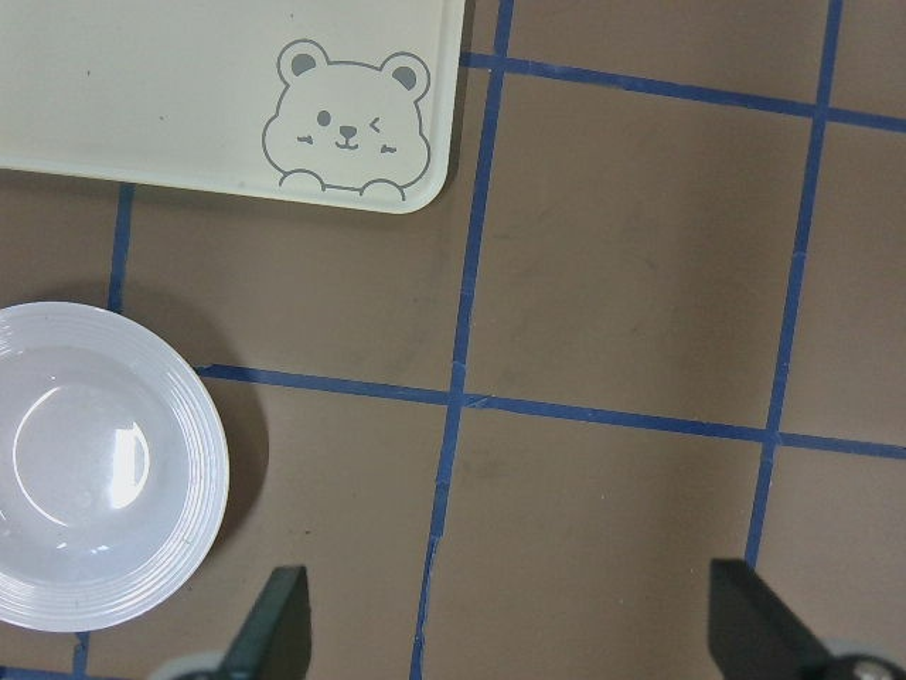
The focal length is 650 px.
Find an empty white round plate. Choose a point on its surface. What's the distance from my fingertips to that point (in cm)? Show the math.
Where the fingertips would meet: pixel (505, 581), depth ≈ 16.0 cm
Empty white round plate: pixel (99, 469), depth ≈ 46.4 cm
Ahead = object depth − fingertip depth = 46.4 − 16.0 = 30.4 cm
Right of the fingertips ≈ -26.8 cm
Down from the fingertips ≈ 3.5 cm
Distance = √(ahead² + right² + down²) = √(30.4² + (-26.8)² + 3.5²) = 40.7 cm
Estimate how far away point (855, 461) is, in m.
0.498
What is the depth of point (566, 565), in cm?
49.3
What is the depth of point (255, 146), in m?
0.458
